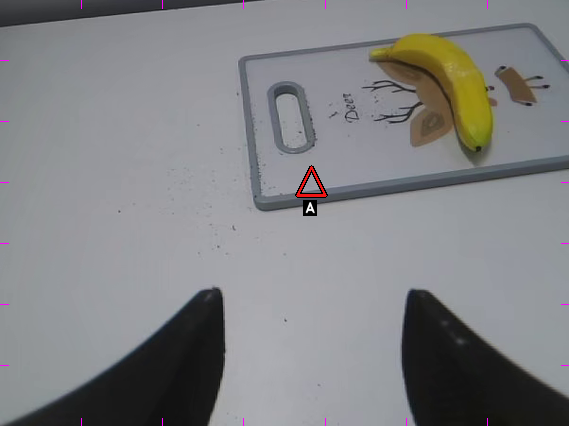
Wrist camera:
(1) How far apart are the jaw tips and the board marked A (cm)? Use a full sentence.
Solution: The distance separating the board marked A from the fingertips is 32.0 centimetres.
